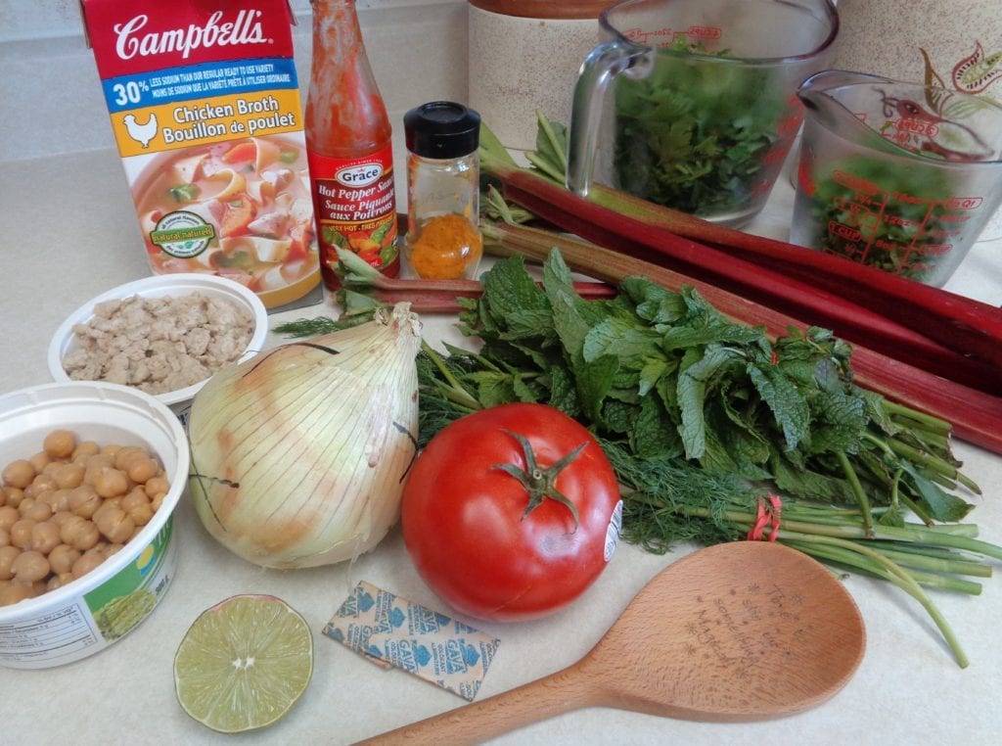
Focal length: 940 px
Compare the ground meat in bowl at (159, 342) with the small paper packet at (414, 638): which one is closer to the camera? the small paper packet
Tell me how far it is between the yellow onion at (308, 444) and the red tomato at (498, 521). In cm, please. ~8.2 centimeters
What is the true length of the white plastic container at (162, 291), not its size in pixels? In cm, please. ~10.5 centimeters
